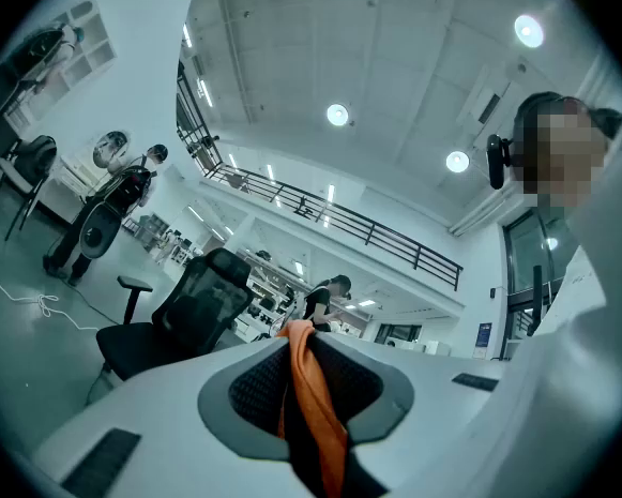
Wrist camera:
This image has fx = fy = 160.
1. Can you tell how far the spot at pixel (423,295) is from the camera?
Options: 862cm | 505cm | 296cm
296cm
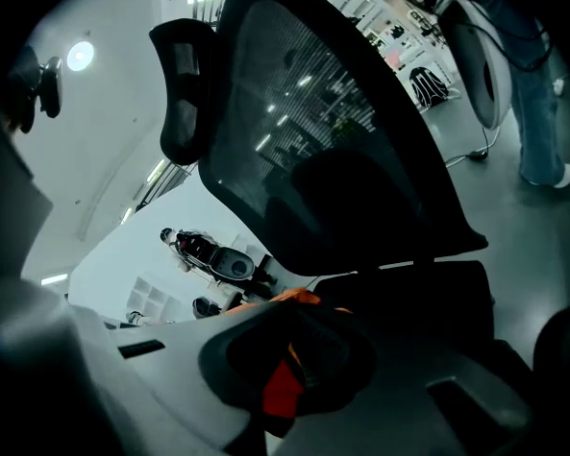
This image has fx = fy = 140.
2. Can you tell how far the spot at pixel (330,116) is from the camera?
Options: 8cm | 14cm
14cm
